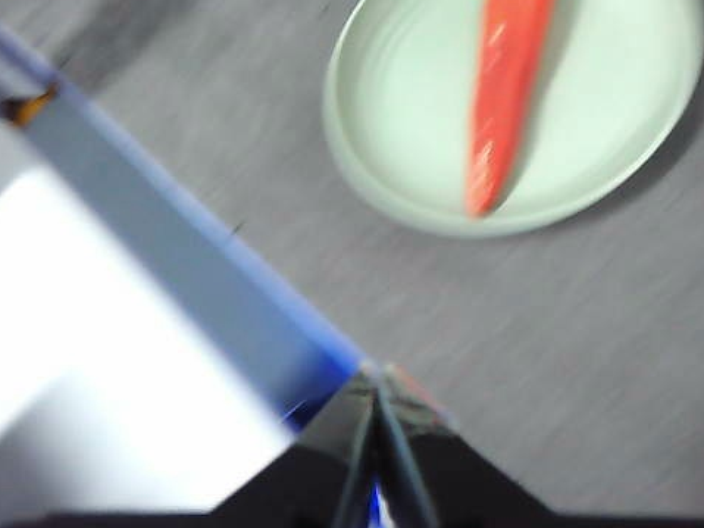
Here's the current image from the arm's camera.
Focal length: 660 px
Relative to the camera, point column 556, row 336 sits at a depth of 32.7 centimetres.
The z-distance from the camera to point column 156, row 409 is 38.4 centimetres.
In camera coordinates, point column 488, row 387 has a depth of 33.0 centimetres.
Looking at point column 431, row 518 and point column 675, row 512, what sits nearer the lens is point column 431, row 518.
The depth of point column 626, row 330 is 31.7 centimetres.
